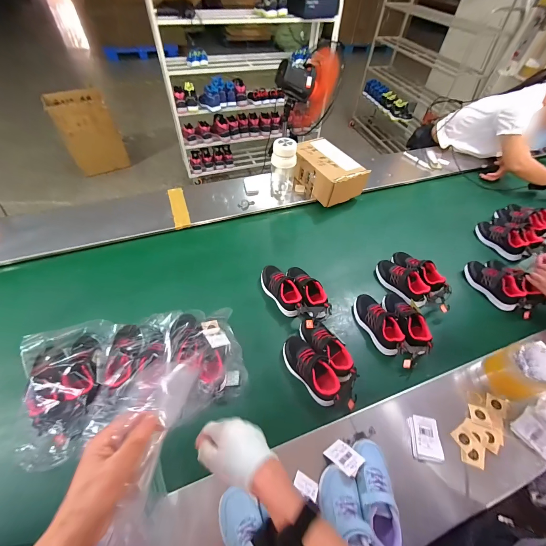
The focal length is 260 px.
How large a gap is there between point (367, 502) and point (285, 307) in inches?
17.78

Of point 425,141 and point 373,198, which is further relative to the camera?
point 425,141

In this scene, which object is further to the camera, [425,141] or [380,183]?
[425,141]

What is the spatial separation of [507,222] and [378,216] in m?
0.47

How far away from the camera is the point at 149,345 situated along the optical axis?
0.66 m

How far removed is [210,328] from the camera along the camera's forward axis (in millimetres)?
688

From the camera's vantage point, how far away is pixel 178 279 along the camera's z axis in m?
0.98

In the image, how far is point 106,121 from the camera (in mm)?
1761

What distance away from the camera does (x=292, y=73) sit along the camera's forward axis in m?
1.31

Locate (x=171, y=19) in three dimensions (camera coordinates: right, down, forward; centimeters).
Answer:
(-49.3, -123.4, 127.3)

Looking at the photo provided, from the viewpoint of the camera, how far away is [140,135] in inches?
93.24

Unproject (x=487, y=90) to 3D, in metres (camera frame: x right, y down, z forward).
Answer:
(1.365, -1.161, 1.660)

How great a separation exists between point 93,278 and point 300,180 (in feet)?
2.86

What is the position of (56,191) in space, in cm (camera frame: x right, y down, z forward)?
(-184.7, -69.4, 223.0)

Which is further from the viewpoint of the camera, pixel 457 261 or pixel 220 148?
pixel 220 148

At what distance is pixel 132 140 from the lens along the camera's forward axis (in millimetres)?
2322

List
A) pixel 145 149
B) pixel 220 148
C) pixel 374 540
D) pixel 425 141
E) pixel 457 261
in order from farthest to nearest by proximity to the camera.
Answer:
pixel 145 149, pixel 220 148, pixel 425 141, pixel 457 261, pixel 374 540

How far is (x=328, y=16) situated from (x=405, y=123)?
112.6 cm

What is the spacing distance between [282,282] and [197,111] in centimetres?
145.2

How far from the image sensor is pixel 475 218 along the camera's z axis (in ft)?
3.62

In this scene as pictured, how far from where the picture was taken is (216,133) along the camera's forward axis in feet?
5.87

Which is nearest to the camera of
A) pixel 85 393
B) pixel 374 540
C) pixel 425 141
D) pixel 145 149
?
pixel 374 540

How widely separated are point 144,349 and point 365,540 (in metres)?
0.59
